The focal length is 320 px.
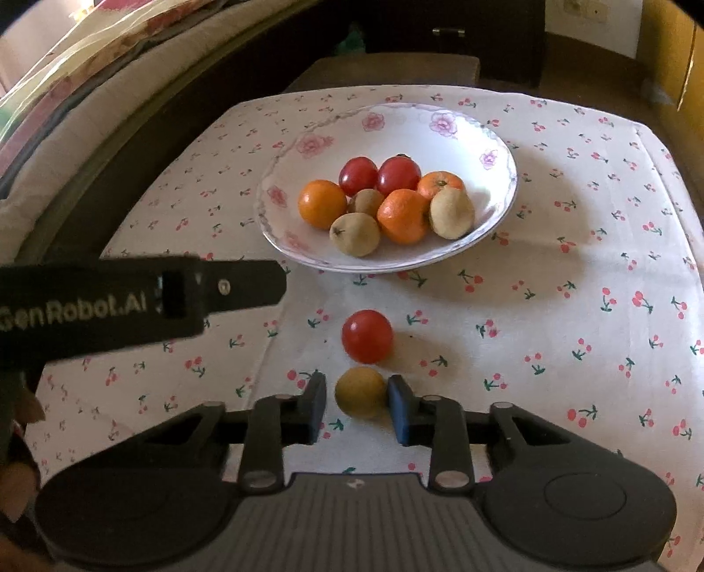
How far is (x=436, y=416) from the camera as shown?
0.289ft

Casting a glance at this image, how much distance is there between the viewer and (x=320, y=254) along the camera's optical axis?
20.7cm

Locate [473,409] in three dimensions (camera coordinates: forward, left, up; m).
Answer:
(0.160, -0.063, -0.055)

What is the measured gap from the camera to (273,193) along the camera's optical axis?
9.21 inches

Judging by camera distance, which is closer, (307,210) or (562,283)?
(562,283)

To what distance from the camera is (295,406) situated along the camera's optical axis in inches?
4.06

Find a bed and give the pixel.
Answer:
(88, 88)

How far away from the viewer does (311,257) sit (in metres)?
0.189

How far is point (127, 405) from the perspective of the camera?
7.88 inches

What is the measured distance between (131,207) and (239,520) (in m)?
0.429

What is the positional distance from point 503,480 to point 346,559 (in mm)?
34

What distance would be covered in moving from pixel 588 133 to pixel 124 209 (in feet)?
1.778

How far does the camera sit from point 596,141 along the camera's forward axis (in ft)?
0.751

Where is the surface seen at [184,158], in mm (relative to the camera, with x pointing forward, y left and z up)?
(354, 221, 191)

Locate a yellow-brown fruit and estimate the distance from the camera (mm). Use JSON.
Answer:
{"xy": [361, 392], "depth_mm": 138}

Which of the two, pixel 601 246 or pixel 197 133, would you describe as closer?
pixel 601 246

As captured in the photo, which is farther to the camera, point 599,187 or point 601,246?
point 599,187

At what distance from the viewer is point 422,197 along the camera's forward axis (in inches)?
7.42

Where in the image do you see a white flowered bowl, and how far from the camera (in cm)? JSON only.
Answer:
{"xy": [396, 110], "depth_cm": 25.5}

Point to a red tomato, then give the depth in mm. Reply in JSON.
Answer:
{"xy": [368, 337], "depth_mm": 169}

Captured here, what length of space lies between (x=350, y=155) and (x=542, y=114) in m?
0.214
